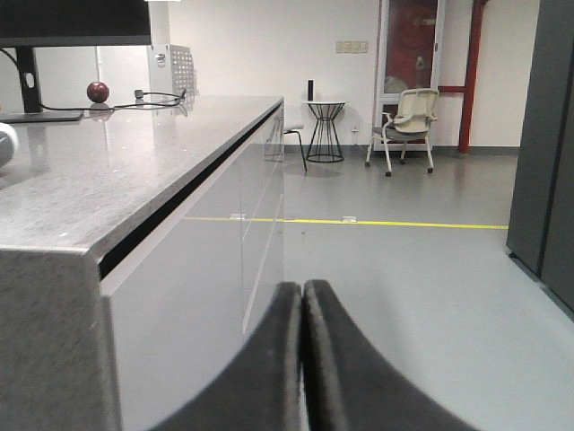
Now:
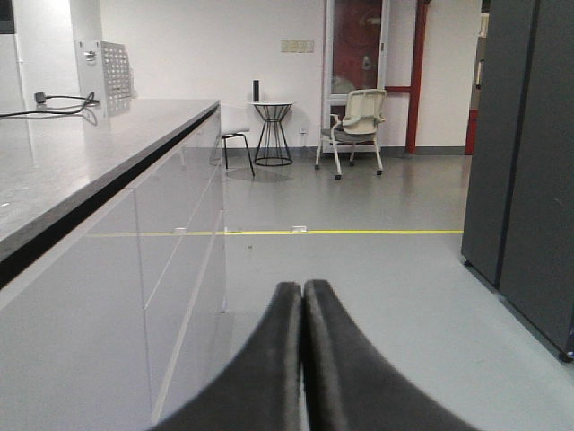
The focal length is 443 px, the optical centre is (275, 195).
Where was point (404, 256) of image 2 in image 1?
[450, 246]
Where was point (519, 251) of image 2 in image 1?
[561, 241]
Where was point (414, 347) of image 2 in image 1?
[455, 323]
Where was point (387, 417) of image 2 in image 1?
on the gripper
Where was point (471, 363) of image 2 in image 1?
[507, 338]
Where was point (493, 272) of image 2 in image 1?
[535, 263]
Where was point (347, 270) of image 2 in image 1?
[394, 256]
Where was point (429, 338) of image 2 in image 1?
[469, 316]
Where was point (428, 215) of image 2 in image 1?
[477, 211]
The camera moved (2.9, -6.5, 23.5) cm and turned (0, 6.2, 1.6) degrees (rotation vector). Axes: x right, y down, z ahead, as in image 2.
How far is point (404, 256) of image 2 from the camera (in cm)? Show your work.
In image 1: (450, 246)
Lens distortion: small
With the camera's turn undone = (450, 246) rotated by (0, -6.2, -1.6) degrees = (398, 240)
Disparity in y = 240 − 256 = -16 px
Pixels from centre = 240 − 195 = 45 px
Depth = (focal length × move down − pixels from centre × move ahead) / disparity = (443 × (-6.5) − 45 × 23.5) / (-16) = (-2879.5 − 1057.5) / (-16) = -3937 / (-16) = 246.1 cm
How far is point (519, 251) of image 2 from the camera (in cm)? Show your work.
In image 1: (561, 241)
Lens distortion: small
With the camera's turn undone = (561, 241) rotated by (0, -6.2, -1.6) degrees = (498, 231)
Disparity in x = 498 − 519 = -21 px
Pixels from centre = 498 − 275 = 223 px
Depth = (focal length × move right − pixels from centre × move ahead) / disparity = (443 × 2.9 − 223 × 23.5) / (-21) = (1284.7 − 5240.5) / (-21) = -3955.8 / (-21) = 188.4 cm
